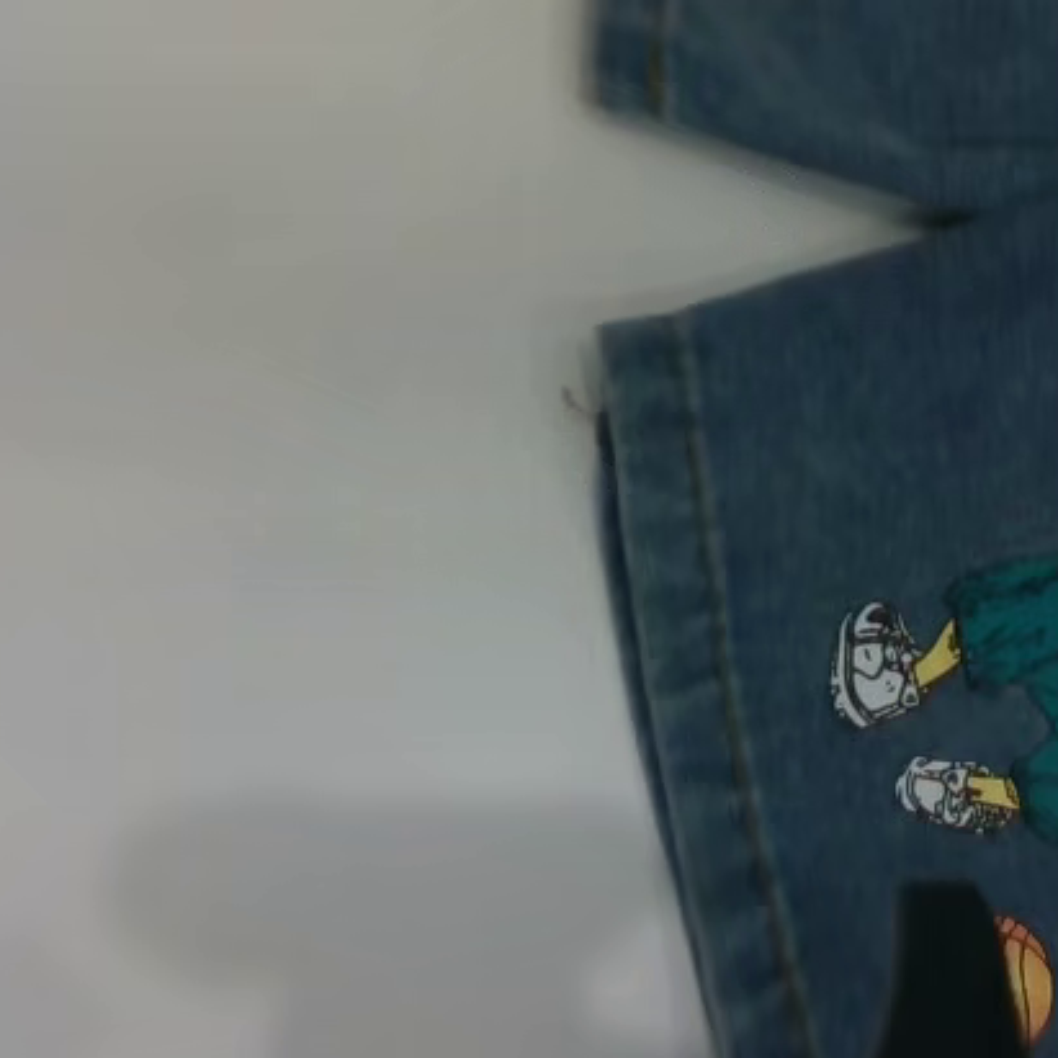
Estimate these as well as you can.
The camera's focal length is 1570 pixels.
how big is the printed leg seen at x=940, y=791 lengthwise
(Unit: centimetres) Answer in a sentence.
The length of the printed leg seen at x=940, y=791 is about 2.4 cm.

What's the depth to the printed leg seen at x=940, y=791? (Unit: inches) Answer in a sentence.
Relative to the camera, the printed leg seen at x=940, y=791 sits at a depth of 11.7 in.

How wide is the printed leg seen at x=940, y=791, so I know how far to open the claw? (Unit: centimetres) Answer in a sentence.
The printed leg seen at x=940, y=791 has a width of 1.3 cm.

